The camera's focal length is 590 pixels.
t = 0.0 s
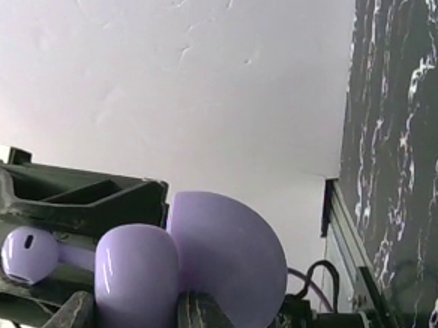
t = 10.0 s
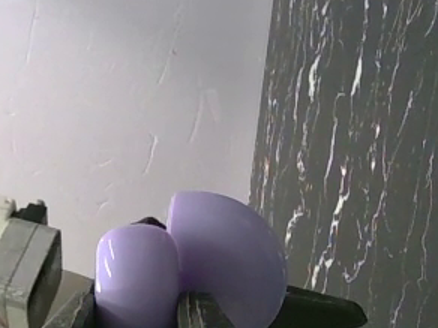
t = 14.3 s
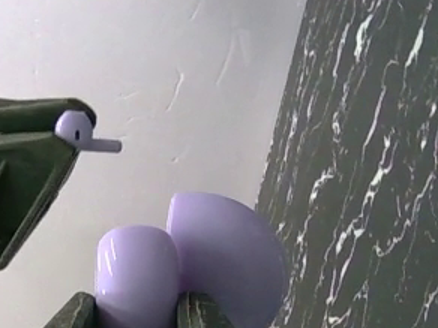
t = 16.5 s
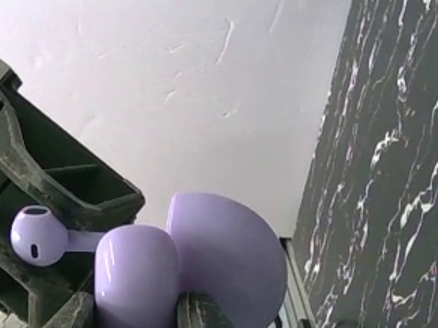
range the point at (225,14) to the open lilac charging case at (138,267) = 70cm.
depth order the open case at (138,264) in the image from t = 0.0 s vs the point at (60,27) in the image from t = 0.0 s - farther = The point at (60,27) in the image from t = 0.0 s.
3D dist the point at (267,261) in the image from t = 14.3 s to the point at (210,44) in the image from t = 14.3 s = 71cm.
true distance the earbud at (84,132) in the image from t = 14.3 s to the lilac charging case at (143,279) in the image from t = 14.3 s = 13cm.
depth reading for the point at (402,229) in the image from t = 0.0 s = 53cm.
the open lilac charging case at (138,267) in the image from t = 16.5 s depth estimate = 13cm.
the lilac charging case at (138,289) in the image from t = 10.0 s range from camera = 13cm.
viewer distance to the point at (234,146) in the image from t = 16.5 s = 84cm.
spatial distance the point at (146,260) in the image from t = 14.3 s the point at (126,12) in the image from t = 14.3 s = 73cm.
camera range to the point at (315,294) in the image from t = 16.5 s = 68cm.
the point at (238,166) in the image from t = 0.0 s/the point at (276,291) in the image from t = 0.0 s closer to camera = The point at (276,291) in the image from t = 0.0 s.
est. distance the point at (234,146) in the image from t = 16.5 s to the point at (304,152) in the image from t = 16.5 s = 10cm.
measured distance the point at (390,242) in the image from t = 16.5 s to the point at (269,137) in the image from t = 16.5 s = 38cm.
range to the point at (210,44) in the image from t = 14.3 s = 83cm.
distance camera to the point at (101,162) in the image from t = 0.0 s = 84cm.
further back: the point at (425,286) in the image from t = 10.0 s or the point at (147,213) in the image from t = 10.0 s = The point at (147,213) in the image from t = 10.0 s.
